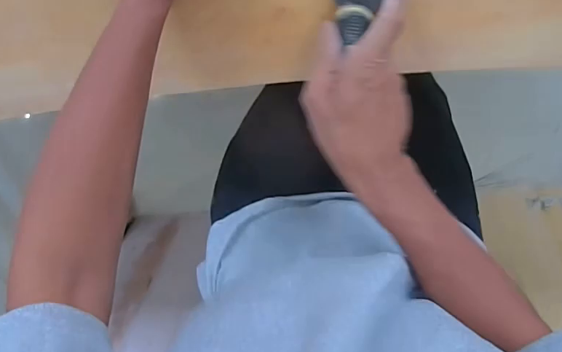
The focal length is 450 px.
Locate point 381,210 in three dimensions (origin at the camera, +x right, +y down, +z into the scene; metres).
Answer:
(0.081, 0.029, 0.355)

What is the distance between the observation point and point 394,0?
1.100ft

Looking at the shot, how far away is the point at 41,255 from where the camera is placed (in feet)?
0.843

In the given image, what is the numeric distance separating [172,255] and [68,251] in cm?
125.3

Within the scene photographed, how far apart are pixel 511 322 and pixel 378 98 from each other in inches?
8.65

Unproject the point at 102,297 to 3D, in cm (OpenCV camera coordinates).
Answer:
(-12.3, 8.4, 28.1)

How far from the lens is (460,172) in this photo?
2.025 feet

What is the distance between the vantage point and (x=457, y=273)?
34.0cm

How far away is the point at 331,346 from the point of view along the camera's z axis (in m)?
0.274

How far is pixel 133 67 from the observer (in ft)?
1.052

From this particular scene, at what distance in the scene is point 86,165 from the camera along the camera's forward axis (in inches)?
11.45

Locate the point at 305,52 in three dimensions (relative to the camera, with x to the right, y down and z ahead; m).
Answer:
(0.021, -0.113, 0.396)

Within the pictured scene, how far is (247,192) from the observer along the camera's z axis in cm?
57.7

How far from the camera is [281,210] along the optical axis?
1.747 ft
